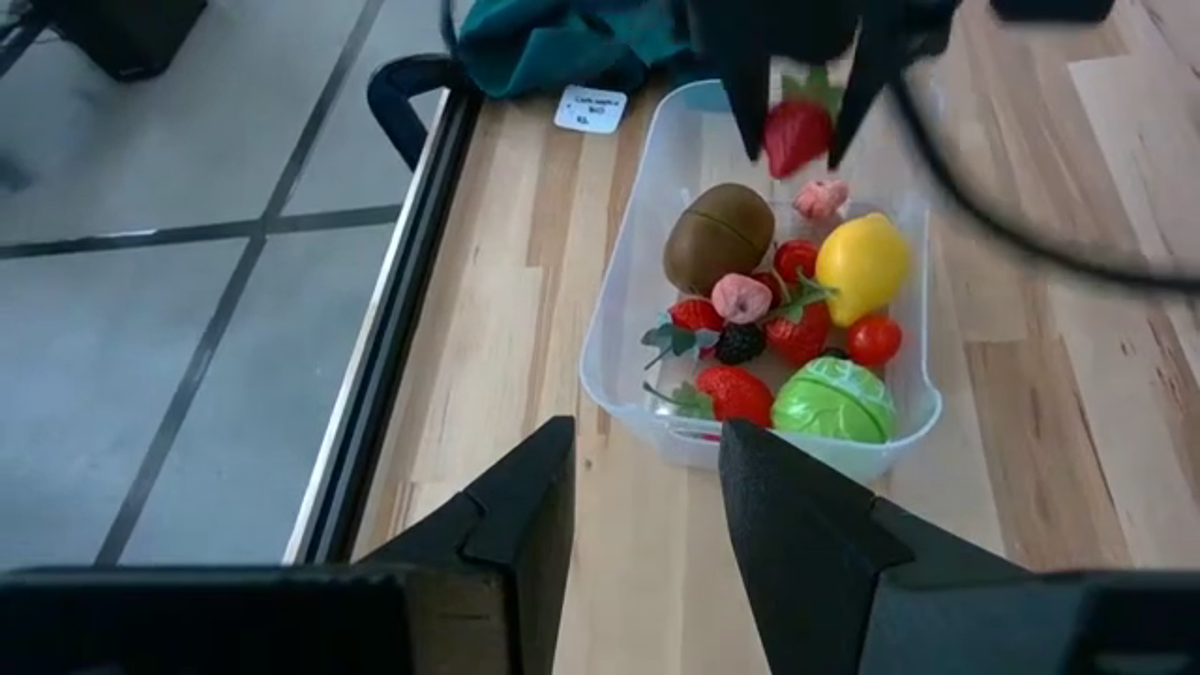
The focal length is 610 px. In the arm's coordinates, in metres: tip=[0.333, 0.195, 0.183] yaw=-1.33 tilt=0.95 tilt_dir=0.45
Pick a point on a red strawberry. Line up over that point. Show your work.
Red strawberry: at (797, 137)
Going straight down, the gripper lands at: (756, 615)
Error right in the image ≈ 0.050 m
Error up in the image ≈ 0.164 m
Image right, in the arm's axes = (cos(yaw), sin(yaw)) = (cos(-1.33), sin(-1.33)) = (0.238, -0.971)
Image up, in the arm's axes = (-sin(yaw), cos(yaw)) = (0.971, 0.238)
Move = error right · image right + error up · image up = 0.050 · (0.238, -0.971) + 0.164 · (0.971, 0.238) = (0.171, -0.010) m
Target = tip + move = (0.333, 0.195) + (0.171, -0.010) = (0.504, 0.185) m
Distance to move = √(0.171² + (-0.010)²) = 0.171 m
Already lined up (within 0.02 m)? 0.171 ≥ 0.02, so no
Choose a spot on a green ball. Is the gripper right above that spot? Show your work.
Green ball: at (833, 398)
Going straight down, the gripper lands at: (756, 615)
Error right in the image ≈ 0.046 m
Error up in the image ≈ 0.070 m
Image right, in the arm's axes = (cos(yaw), sin(yaw)) = (cos(-1.33), sin(-1.33)) = (0.238, -0.971)
Image up, in the arm's axes = (-sin(yaw), cos(yaw)) = (0.971, 0.238)
Move = error right · image right + error up · image up = 0.046 · (0.238, -0.971) + 0.070 · (0.971, 0.238) = (0.079, -0.028) m
Target = tip + move = (0.333, 0.195) + (0.079, -0.028) = (0.412, 0.167) m
Distance to move = √(0.079² + (-0.028)²) = 0.084 m
Lined up (within 0.02 m)? 0.084 ≥ 0.02, so no
